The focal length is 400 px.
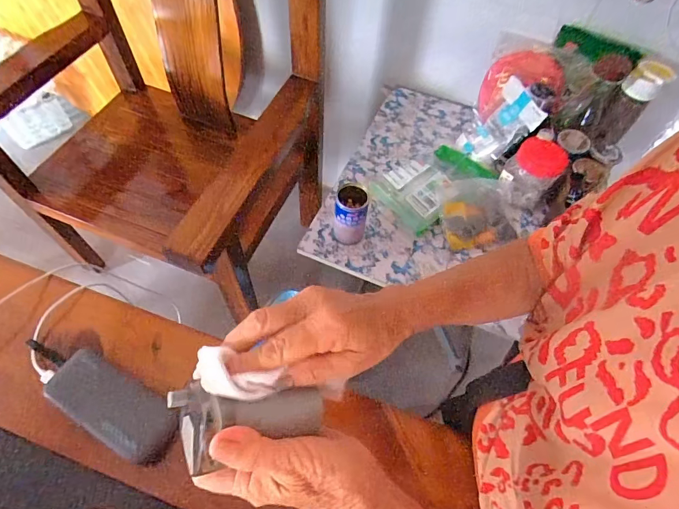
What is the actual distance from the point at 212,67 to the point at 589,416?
108.5cm

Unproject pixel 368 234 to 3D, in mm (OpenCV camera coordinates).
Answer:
(61, -42, 847)

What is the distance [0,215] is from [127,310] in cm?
136.9

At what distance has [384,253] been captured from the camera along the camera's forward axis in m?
0.827

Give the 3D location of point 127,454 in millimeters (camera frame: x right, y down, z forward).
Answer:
(-232, 219, 436)

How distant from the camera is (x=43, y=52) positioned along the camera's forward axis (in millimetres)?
1069

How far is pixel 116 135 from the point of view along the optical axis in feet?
3.691

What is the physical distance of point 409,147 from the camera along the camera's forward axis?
99.7 centimetres

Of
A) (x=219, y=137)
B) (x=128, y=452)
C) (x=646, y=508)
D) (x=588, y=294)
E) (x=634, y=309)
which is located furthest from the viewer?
(x=219, y=137)

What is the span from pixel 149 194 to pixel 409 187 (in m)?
0.687

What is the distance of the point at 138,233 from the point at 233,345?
2.664ft

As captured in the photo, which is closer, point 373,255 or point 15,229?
point 373,255

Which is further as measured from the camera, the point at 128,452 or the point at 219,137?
the point at 219,137

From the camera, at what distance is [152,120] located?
110.3 centimetres

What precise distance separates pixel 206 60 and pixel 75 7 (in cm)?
58.9

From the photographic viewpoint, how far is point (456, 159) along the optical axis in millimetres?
918

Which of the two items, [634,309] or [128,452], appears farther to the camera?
[128,452]

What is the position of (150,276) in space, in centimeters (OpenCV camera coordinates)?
(-64.6, 7.6, 136.3)

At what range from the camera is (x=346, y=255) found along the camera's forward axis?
0.808 m

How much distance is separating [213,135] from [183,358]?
747 millimetres

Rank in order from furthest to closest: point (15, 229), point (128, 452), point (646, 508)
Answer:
point (15, 229) > point (128, 452) > point (646, 508)

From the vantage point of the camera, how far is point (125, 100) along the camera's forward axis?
1.162m

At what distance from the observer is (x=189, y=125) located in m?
1.084
